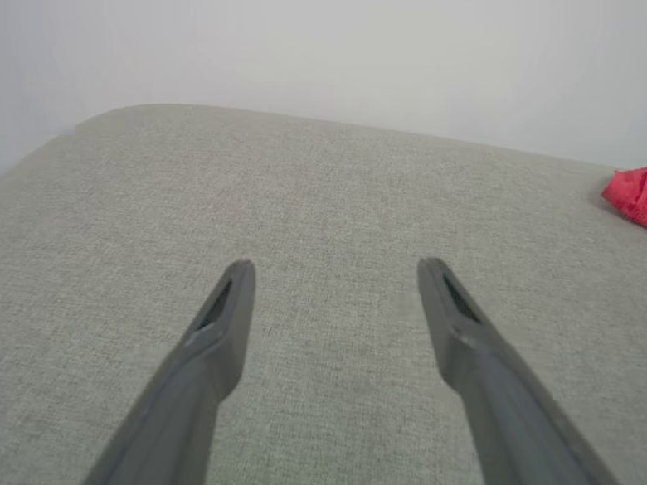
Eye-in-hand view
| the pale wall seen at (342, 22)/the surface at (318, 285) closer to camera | the surface at (318, 285) |
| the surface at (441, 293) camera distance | 3.5 inches |
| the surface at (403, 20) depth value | 17.9 inches |
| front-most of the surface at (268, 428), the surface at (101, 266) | the surface at (268, 428) |
